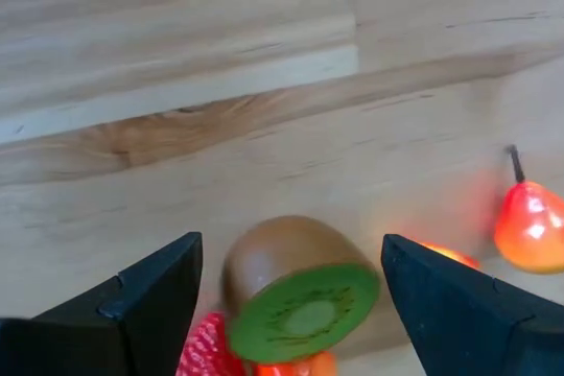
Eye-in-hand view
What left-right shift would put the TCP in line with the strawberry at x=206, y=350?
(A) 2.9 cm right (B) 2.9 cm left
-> B
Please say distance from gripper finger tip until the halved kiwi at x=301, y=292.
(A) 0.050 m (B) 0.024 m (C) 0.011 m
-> B
